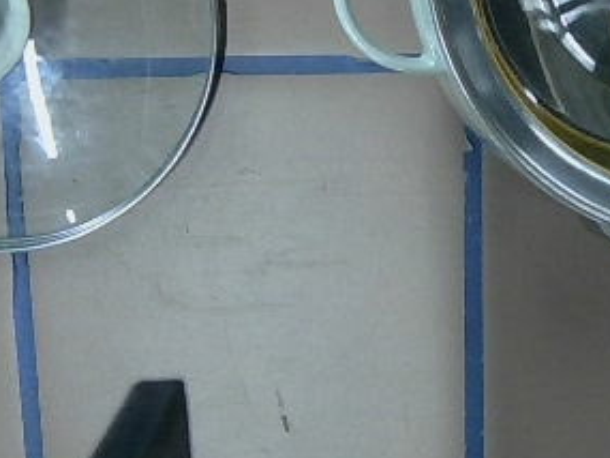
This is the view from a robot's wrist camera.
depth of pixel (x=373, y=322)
20.7 inches
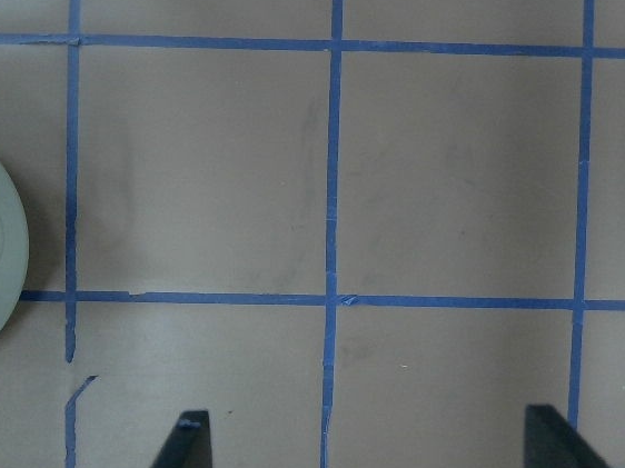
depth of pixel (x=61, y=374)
19.4 inches
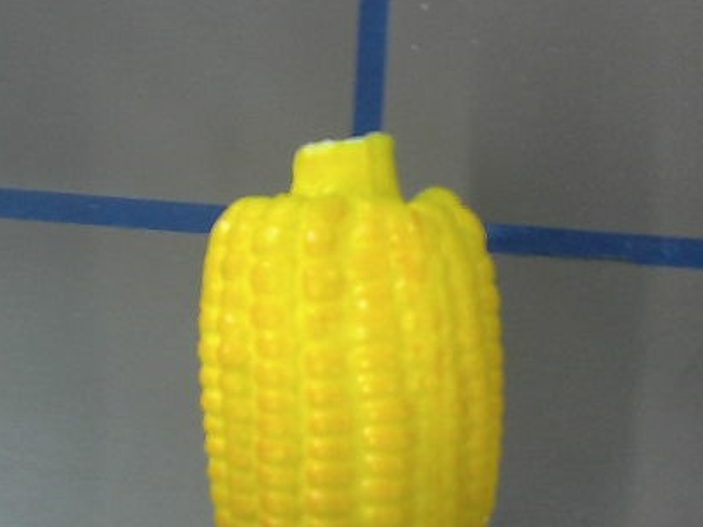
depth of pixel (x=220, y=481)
5.0 inches
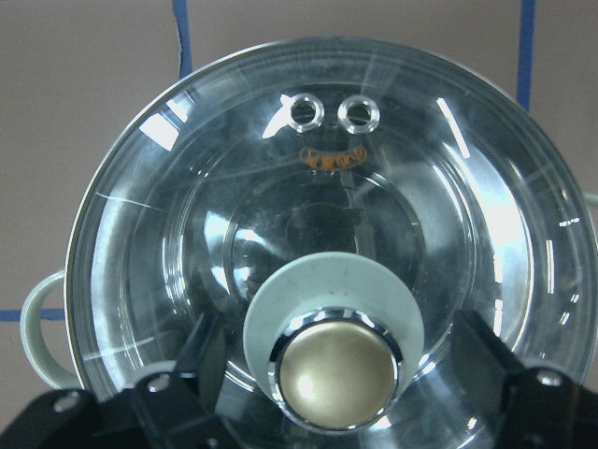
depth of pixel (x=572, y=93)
12.1 inches
